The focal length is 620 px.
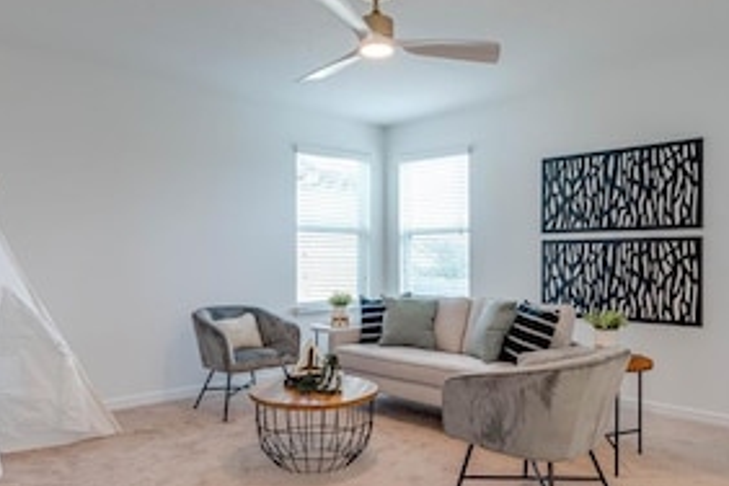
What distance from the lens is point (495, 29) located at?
3.81 metres

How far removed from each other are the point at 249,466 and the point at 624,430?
2.42 metres

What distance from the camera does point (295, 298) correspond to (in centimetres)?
583

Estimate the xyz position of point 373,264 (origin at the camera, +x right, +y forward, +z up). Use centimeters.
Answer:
(13, 643, -25)

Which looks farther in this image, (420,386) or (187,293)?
(187,293)

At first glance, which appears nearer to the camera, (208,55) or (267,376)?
(208,55)

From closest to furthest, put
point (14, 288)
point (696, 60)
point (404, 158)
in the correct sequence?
1. point (14, 288)
2. point (696, 60)
3. point (404, 158)

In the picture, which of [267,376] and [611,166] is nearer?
[611,166]

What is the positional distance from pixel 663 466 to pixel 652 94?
262cm

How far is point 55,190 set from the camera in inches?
179

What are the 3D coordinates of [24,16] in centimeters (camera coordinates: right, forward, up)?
(-199, 386, 133)

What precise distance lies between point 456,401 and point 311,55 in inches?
107

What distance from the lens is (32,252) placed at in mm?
4445

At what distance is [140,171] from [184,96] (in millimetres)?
731

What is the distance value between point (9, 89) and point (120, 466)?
2655 mm

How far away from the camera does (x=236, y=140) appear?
548 cm

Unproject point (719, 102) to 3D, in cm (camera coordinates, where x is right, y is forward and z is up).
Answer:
(242, 405, 94)

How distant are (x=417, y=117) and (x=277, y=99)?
1.42 meters

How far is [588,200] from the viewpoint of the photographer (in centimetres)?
471

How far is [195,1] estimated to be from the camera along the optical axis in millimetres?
3543

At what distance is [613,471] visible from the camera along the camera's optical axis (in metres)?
3.19

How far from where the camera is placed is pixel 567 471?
10.6 ft

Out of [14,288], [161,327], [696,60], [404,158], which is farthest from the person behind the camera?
[404,158]
